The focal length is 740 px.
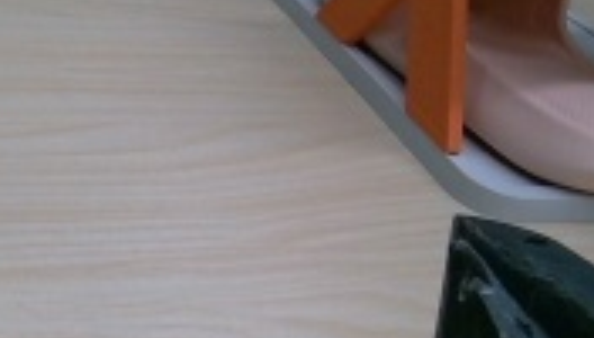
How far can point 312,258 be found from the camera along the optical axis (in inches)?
10.56

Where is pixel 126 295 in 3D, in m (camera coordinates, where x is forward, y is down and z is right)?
(0.223, 0.040, -0.053)

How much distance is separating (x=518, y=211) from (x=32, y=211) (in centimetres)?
20.1

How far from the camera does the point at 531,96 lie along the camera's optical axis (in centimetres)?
34.6

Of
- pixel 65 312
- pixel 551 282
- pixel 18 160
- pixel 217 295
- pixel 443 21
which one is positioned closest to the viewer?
pixel 551 282

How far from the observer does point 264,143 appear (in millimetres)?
329

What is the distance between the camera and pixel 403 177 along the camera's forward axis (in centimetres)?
33.9

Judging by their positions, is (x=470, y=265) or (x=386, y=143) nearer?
(x=470, y=265)

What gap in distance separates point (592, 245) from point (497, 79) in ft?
0.266

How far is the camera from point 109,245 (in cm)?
24.0

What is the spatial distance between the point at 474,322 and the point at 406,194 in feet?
0.762

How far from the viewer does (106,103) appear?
0.320 meters

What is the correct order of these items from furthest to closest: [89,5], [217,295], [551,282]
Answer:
1. [89,5]
2. [217,295]
3. [551,282]

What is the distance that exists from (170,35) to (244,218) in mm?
160

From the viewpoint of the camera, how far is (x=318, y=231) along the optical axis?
28.4 centimetres

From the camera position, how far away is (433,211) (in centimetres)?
32.2

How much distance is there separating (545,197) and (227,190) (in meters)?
0.136

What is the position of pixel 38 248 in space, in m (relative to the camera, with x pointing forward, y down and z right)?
(0.228, 0.026, -0.084)

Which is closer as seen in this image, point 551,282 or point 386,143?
point 551,282

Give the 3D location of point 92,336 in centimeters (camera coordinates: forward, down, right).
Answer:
(20.4, 4.9, -5.9)

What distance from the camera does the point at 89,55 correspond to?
353 mm

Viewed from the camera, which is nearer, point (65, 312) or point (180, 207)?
point (65, 312)

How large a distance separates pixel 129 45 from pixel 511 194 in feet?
0.636
